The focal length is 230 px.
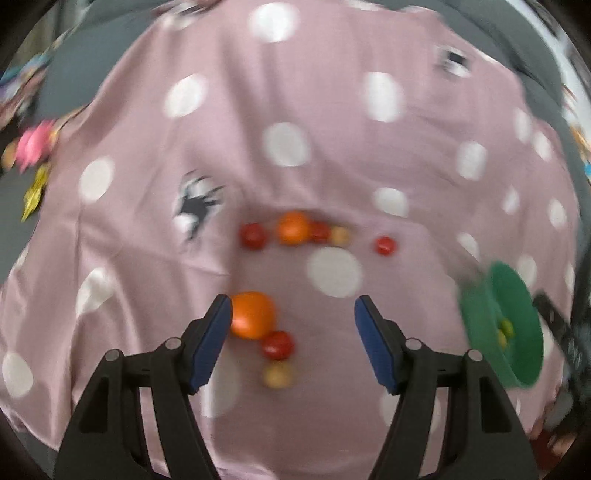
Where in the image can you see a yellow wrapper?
(35, 192)

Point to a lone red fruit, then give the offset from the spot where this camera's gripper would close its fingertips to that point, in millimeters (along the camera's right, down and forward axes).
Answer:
[385,245], offset (124, -29, 166)

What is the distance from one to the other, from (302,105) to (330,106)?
4.2 centimetres

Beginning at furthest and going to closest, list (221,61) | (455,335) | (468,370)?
(221,61), (455,335), (468,370)

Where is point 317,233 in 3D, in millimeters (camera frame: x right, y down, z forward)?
(28, -9, 285)

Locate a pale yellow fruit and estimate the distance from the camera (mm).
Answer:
(277, 375), 175 mm

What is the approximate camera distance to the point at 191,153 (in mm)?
282

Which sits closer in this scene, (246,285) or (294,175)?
(246,285)

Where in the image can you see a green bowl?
[517, 295]

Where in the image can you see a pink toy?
(33, 144)

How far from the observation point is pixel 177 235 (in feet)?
0.81

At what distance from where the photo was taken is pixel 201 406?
0.469ft

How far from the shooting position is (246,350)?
18.5 cm

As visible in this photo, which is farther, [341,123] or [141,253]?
[341,123]

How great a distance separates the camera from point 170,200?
0.26 meters

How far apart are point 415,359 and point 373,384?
0.528ft

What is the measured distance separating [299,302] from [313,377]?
8.1 centimetres

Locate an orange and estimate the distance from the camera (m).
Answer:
[252,314], 0.186 m

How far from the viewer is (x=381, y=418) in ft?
0.51

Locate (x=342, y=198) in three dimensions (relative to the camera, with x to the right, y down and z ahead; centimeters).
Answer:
(6.4, -5.9, 30.5)

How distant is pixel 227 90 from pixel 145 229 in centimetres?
22.0

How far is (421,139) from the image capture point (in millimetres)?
291

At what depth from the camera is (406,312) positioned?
0.808 feet
